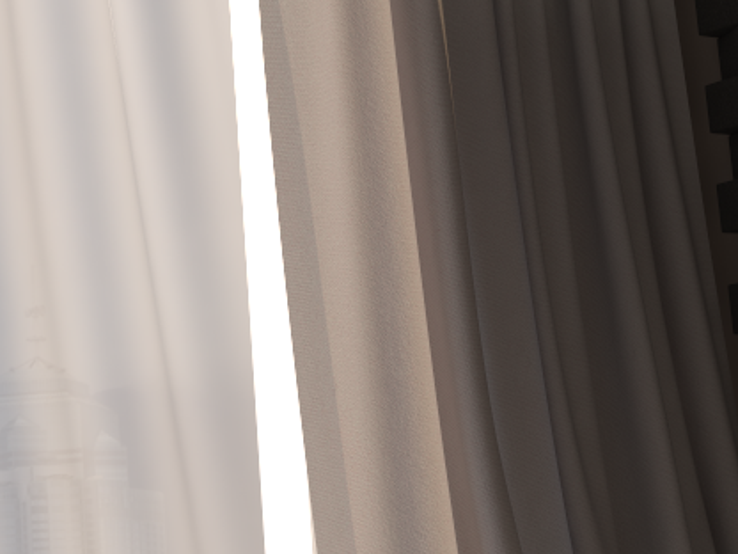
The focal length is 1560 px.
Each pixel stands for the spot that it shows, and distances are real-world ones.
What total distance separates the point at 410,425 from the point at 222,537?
340 mm

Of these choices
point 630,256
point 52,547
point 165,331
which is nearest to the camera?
point 52,547

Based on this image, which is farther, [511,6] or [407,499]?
[511,6]

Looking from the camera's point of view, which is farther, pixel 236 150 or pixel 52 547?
pixel 236 150

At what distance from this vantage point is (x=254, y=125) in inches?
100

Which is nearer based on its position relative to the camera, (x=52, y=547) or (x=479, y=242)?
(x=52, y=547)

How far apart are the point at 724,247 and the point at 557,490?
0.74 m

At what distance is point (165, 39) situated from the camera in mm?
2465

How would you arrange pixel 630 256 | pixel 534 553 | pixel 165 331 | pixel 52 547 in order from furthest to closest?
1. pixel 630 256
2. pixel 534 553
3. pixel 165 331
4. pixel 52 547

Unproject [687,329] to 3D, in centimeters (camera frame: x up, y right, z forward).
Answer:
(-10, 61, 294)

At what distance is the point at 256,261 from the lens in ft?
8.17

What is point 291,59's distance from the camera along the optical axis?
256 centimetres

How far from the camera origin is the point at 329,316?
253 cm

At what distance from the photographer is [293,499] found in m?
2.47

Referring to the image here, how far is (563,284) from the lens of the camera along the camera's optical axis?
2802 mm

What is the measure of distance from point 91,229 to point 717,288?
137cm

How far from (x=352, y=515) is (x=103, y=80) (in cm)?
78

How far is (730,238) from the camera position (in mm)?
3093

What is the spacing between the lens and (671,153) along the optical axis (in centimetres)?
301

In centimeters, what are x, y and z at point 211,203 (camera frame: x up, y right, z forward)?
(11, -24, 245)

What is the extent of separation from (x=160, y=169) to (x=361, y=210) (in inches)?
13.5

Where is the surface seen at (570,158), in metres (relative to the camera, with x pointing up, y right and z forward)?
(0.23, 0.39, 2.96)

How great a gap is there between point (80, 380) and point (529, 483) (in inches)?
30.9
